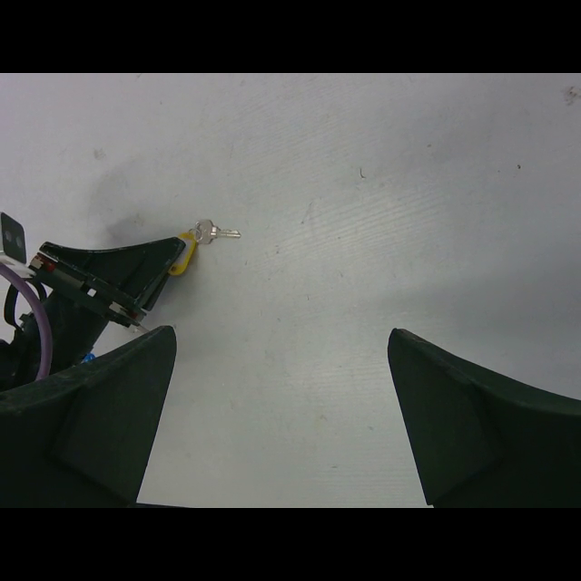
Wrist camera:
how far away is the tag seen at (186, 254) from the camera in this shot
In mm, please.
Measured from the camera, the tag seen at (186, 254) is 369 millimetres away.
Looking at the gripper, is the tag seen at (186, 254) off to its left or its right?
Horizontally, the tag seen at (186, 254) is offset from the gripper to the left.
